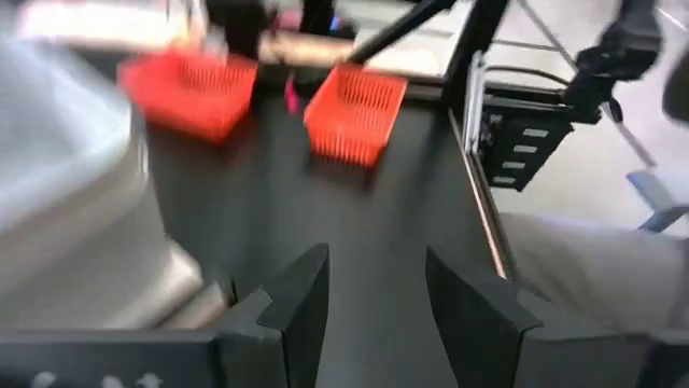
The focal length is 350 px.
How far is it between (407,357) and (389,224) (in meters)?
0.15

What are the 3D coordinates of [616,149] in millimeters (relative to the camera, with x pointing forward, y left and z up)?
(2103, -1637, 293)

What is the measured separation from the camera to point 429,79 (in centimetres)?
62.4

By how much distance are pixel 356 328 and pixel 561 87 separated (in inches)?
24.60

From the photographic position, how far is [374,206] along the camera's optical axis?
0.44 meters

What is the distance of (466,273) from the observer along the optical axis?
0.270 ft

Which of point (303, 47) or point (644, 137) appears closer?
point (303, 47)

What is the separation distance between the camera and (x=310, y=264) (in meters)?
0.09

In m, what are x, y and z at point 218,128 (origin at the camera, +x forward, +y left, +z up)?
(0.476, 0.177, 0.094)

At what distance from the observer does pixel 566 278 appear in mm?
670

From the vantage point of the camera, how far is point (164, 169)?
431mm

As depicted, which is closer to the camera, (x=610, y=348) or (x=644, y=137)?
(x=610, y=348)

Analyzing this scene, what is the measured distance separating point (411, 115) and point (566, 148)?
1893 mm

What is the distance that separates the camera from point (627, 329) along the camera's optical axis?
0.65 metres

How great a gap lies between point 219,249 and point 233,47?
12.78 inches

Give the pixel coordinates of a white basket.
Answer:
(64,194)

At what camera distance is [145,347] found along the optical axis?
3.5 cm
